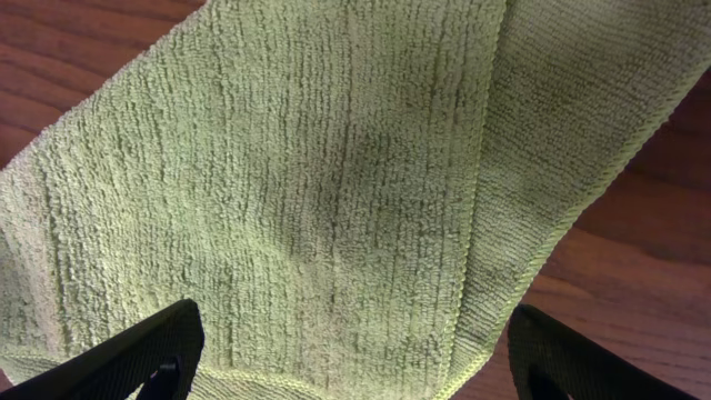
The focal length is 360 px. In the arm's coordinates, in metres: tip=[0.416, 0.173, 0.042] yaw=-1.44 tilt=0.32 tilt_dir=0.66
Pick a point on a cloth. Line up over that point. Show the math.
Cloth: at (327, 172)
Where the gripper would land: (372, 270)
Gap right in the picture ≈ -0.018 m
Gap up in the picture ≈ 0.038 m
Picture right, in the arm's axes = (cos(yaw), sin(yaw)) = (cos(-1.44), sin(-1.44)) = (0.130, -0.991)
Picture up, in the arm's axes = (-sin(yaw), cos(yaw)) = (0.991, 0.130)
Move = gap right × picture right + gap up × picture up = -0.018 × (0.130, -0.991) + 0.038 × (0.991, 0.130) = (0.035, 0.023) m
Goal = tip + move = (0.416, 0.173) + (0.035, 0.023) = (0.451, 0.196) m
Distance to move = √(0.035² + 0.023²) = 0.042 m
Lined up before moving (within 0.02 m)? 0.042 ≥ 0.02, so no
